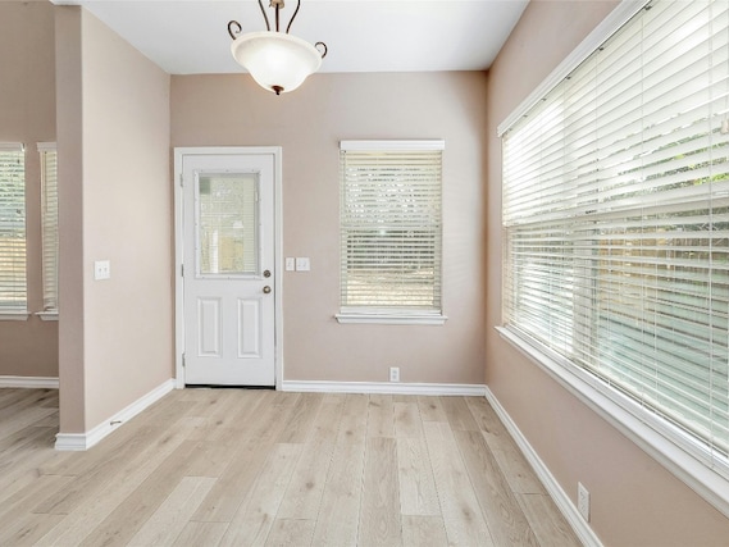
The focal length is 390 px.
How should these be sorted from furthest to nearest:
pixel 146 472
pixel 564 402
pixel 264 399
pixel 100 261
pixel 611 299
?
pixel 264 399 > pixel 100 261 > pixel 146 472 > pixel 564 402 > pixel 611 299

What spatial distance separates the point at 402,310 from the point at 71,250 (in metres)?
2.39

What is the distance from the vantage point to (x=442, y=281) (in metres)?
3.25

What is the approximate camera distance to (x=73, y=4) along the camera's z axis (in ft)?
7.90

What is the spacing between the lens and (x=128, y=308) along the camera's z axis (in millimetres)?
2874

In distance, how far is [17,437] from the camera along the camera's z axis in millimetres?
2568

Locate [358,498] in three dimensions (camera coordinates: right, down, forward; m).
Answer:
(-0.03, 1.13, 1.93)

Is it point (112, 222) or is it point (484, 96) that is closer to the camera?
point (112, 222)

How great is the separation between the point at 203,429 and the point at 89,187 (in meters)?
1.76

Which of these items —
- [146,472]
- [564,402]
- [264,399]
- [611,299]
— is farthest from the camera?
[264,399]

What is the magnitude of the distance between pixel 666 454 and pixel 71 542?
2.29 metres

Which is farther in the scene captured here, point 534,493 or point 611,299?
point 534,493

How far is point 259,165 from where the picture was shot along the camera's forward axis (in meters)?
3.32

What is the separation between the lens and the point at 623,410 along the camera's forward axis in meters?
1.40

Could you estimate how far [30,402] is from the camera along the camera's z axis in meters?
3.13

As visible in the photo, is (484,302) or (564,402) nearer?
(564,402)

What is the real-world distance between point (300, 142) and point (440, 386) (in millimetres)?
2398

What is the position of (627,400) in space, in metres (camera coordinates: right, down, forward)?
(0.94, 0.45, 1.38)

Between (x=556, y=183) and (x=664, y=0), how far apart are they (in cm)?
85

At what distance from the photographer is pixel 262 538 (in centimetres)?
166

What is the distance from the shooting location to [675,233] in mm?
1171

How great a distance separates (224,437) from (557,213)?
2441mm

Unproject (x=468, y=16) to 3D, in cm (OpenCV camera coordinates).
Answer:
(67, -166, 249)
